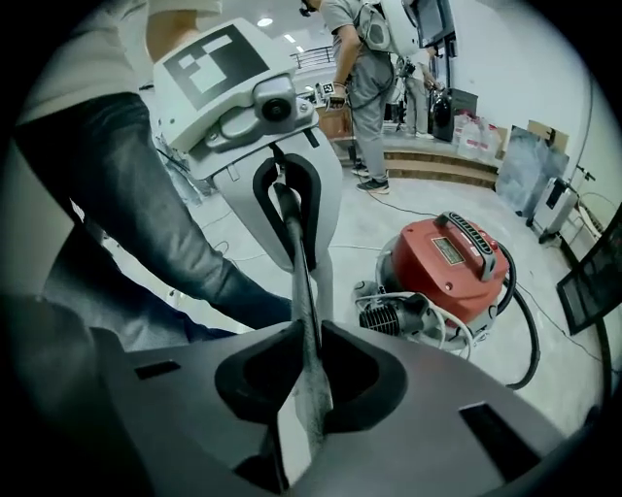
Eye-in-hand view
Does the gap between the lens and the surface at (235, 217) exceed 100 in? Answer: Nope.
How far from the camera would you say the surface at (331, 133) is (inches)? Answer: 54.9 in.
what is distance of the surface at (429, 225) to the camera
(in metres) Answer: 0.254 m.
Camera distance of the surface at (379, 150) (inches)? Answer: 38.1 in.
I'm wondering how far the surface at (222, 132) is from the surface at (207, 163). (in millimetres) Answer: 27 mm.
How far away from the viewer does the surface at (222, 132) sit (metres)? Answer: 0.082 m.
